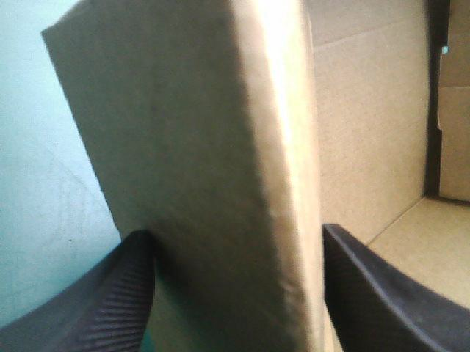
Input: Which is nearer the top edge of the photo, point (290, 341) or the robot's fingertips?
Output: The robot's fingertips are closer to the top edge than point (290, 341).
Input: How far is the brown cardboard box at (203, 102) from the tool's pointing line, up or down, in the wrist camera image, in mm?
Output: Around 56 mm up, I think.
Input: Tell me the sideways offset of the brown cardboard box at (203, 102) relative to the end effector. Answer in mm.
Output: 8 mm left.
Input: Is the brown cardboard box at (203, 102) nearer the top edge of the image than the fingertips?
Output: Yes.
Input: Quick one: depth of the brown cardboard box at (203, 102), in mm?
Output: Around 74 mm.
